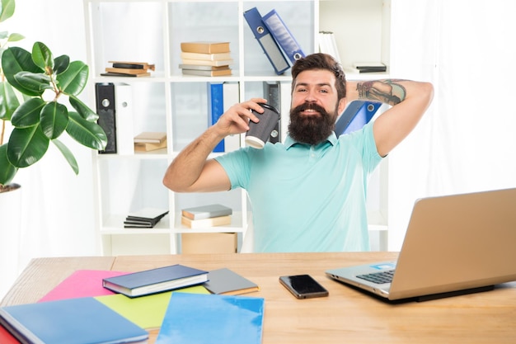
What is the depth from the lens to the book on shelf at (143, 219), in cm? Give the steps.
Edges: (123, 226), (168, 211)
Actual size across the line of sight ≈ 25.7 cm
Apparent size = √((168 - 123)² + (226 - 211)²) = 47 px
Focal length ≈ 680 px
Distance = focal length · actual size / apparent size = 680 · 25.7 / 47 = 371.8 cm
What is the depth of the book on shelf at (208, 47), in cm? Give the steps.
Edges: (180, 47), (229, 48)
Actual size across the line of sight ≈ 25.8 cm
Apparent size = √((229 - 180)² + (48 - 47)²) = 49 px
Distance = focal length · actual size / apparent size = 680 · 25.8 / 49 = 358.0 cm
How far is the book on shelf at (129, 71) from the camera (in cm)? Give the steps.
Edges: (105, 70), (147, 72)
Actual size across the line of sight ≈ 22.3 cm
Apparent size = √((147 - 105)² + (72 - 70)²) = 42 px
Distance = focal length · actual size / apparent size = 680 · 22.3 / 42 = 361.0 cm
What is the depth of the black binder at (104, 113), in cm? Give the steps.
Edges: (104, 82), (107, 153)
Actual size across the line of sight ≈ 37.3 cm
Apparent size = √((107 - 104)² + (153 - 82)²) = 71 px
Distance = focal length · actual size / apparent size = 680 · 37.3 / 71 = 357.2 cm
